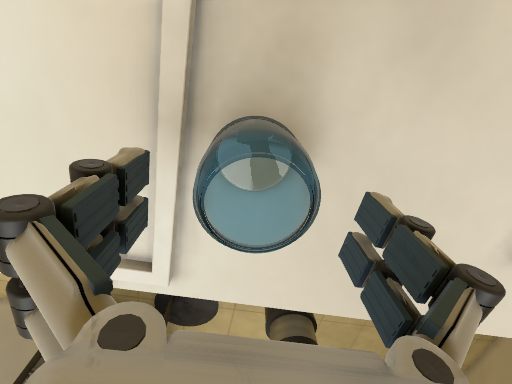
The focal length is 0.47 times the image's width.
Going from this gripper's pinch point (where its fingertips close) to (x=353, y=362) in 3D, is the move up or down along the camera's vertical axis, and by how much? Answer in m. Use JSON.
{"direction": "down", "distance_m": 0.026}

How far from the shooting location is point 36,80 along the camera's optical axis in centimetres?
20.6

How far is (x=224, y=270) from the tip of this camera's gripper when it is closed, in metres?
0.177

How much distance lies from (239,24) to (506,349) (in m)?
2.657

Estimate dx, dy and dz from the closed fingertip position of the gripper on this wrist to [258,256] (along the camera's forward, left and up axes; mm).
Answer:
(144, -4, -65)

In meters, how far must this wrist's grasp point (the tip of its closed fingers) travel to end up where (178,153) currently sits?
0.108

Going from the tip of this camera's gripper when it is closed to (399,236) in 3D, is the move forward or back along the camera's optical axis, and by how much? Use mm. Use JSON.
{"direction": "back", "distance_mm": 37}

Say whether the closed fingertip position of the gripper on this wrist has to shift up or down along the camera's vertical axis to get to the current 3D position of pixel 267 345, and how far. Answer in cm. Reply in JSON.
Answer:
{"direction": "down", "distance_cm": 2.2}

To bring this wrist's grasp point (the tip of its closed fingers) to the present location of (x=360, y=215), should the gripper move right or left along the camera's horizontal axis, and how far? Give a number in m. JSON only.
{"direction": "right", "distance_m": 0.061}

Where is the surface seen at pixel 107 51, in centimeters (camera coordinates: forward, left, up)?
(19.9, 11.6, 11.0)

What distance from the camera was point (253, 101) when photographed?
217 millimetres

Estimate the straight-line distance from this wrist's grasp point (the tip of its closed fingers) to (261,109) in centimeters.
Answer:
10.9

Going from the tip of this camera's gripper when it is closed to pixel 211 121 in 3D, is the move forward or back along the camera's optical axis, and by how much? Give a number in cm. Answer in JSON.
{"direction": "forward", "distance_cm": 7.5}

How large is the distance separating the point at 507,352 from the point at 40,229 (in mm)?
2703

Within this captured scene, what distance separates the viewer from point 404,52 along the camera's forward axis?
0.204 m

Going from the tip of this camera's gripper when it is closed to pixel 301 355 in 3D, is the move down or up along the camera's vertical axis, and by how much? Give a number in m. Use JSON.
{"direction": "down", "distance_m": 0.024}

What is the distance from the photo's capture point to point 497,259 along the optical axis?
0.993ft

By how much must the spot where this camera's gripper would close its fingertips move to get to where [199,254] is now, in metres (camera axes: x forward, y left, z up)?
(0.140, 0.063, -0.062)

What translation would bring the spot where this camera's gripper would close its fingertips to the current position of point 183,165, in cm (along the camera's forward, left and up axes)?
(9.3, 6.8, 3.5)

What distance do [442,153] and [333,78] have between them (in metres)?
0.131
